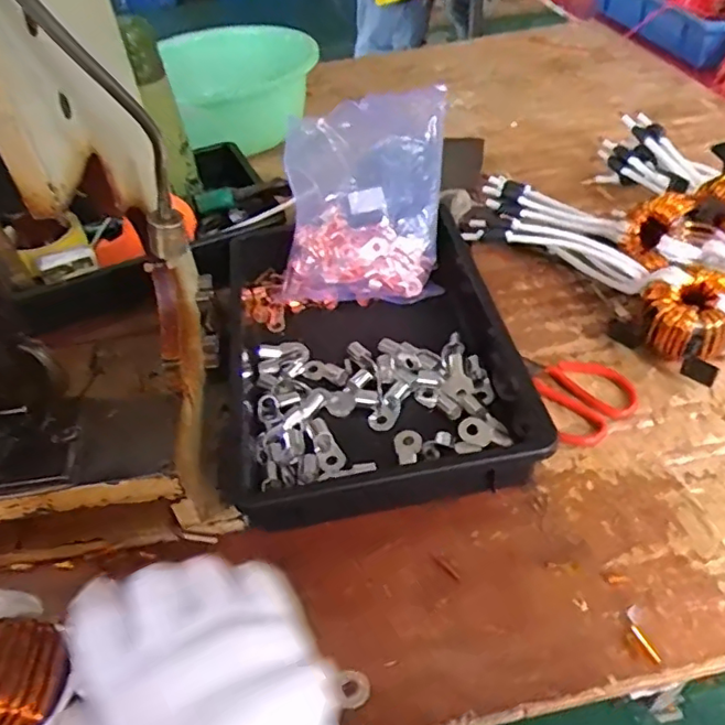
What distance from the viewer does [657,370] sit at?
596 millimetres

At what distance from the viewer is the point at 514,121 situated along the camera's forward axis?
1.012 m

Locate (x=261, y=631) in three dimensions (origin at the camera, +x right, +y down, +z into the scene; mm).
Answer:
(-44, 119, 282)

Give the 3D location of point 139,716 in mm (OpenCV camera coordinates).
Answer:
(-87, 139, 251)

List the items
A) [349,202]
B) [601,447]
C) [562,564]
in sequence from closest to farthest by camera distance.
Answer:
[562,564] < [601,447] < [349,202]

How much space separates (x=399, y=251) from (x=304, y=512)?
30.3 cm

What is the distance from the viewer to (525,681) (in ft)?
1.376

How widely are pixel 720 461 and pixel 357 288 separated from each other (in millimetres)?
374

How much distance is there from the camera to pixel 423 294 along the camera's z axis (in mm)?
698

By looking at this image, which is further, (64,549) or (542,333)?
(542,333)

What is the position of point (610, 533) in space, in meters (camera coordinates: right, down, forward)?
(0.189, 0.131, 0.489)

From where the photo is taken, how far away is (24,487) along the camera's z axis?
44.7 centimetres

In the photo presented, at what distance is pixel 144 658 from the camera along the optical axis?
26.5 cm

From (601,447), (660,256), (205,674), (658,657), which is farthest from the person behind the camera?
(660,256)

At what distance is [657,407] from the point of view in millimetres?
572

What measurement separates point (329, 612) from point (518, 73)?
3.260 feet

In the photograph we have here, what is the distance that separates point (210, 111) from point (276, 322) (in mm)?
358

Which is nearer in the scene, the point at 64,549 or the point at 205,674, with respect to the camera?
the point at 205,674

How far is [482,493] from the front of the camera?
515 mm

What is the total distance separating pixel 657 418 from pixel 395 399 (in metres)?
0.232

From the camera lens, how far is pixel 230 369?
62.0cm

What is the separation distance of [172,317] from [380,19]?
1.941 m

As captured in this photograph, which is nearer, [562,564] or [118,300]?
[562,564]
